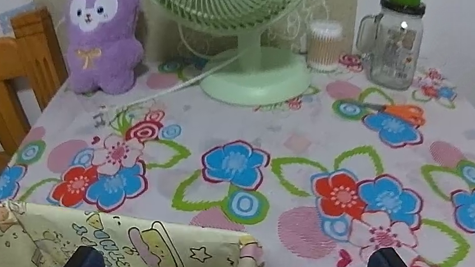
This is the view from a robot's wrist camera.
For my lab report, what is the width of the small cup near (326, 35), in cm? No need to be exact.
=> I'd estimate 6 centimeters.
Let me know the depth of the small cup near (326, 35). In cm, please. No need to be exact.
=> Estimated at 51 centimeters.
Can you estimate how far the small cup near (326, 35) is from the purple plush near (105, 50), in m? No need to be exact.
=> approx 0.35 meters
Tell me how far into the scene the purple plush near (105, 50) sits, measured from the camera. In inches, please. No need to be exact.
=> Roughly 19 inches from the viewpoint.
